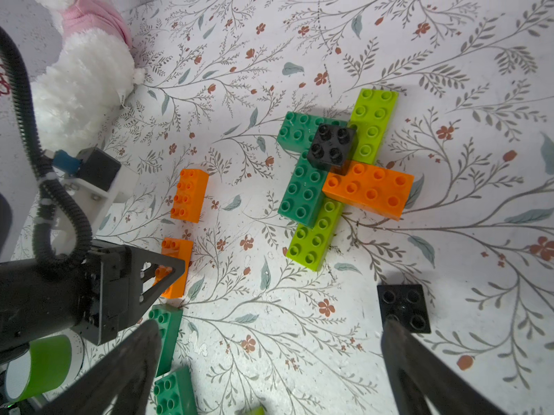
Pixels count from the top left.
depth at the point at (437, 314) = 187 mm
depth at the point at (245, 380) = 234 mm
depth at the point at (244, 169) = 295 mm
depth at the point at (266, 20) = 343 mm
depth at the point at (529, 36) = 205 mm
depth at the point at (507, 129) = 196 mm
